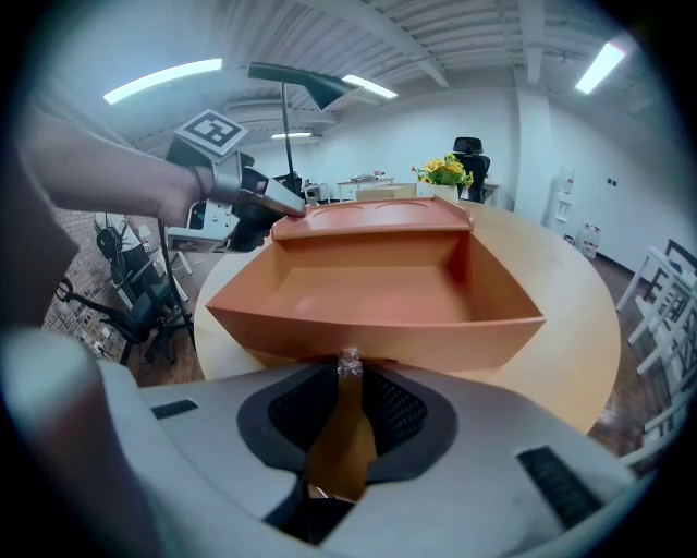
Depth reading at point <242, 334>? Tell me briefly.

The depth is 13.5 centimeters.

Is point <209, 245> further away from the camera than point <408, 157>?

no

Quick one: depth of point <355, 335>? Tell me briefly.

About 10.7 centimeters.

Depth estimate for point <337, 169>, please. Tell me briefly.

484.1 centimeters.

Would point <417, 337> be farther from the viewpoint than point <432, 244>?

no

